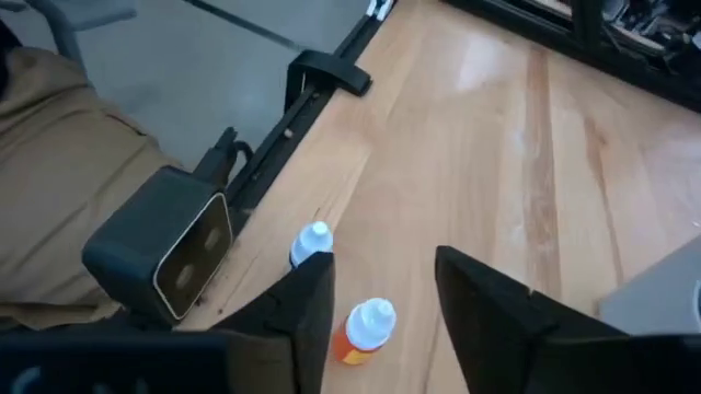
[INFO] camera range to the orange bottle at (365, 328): 13.4 cm.
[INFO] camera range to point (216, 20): 169.3 cm.
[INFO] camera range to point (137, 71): 136.6 cm.
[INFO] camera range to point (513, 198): 25.0 cm.
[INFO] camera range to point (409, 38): 34.8 cm.
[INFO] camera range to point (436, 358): 17.0 cm.
